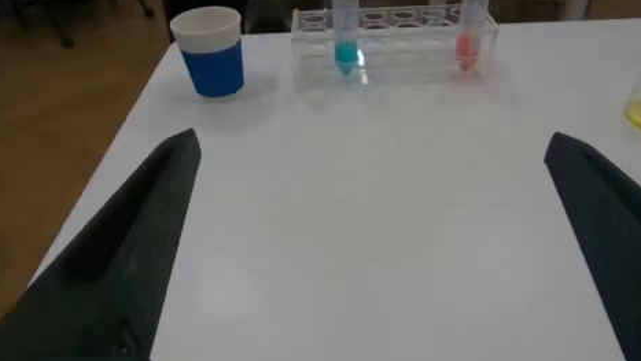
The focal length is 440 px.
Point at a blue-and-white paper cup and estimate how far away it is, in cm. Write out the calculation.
Location: (203, 26)
Edges: (204, 7), (210, 96)
Size in pixels = √((210 - 204)² + (96 - 7)²) = 89 px
Physical size ≈ 10.4 cm
Distance = focal length · physical size / size in pixels = 440 · 10.4 / 89 = 51.4 cm
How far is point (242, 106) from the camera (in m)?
0.525
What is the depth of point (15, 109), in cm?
187.1
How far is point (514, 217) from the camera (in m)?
0.383
